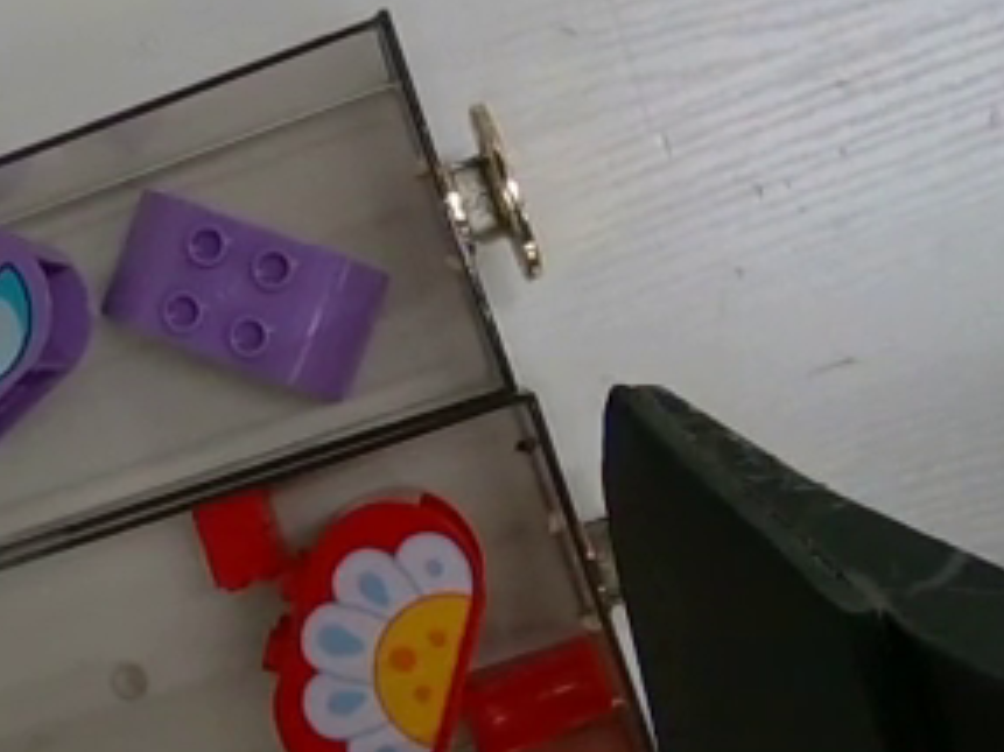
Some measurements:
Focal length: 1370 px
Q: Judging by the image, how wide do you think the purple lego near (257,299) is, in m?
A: 0.031 meters
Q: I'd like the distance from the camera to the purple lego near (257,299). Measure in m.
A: 0.310 meters
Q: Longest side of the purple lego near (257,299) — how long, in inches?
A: 2.4 inches
